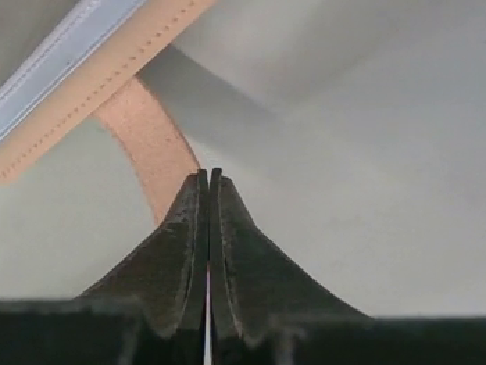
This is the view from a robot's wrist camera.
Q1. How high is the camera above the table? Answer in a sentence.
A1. The camera is 14.0 centimetres above the table.

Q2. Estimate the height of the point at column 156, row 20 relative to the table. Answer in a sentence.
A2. The point at column 156, row 20 is 1.9 centimetres above the table.

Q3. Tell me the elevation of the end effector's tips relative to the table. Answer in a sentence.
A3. The tool tip's height over the table is 3.1 centimetres.

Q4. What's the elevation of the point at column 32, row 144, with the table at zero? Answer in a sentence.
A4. Relative to the table, the height of the point at column 32, row 144 is 2.0 centimetres.

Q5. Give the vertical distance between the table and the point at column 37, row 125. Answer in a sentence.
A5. The point at column 37, row 125 is 2.0 centimetres above the table.

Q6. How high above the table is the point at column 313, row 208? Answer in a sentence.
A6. The point at column 313, row 208 is 0.0 centimetres above the table.

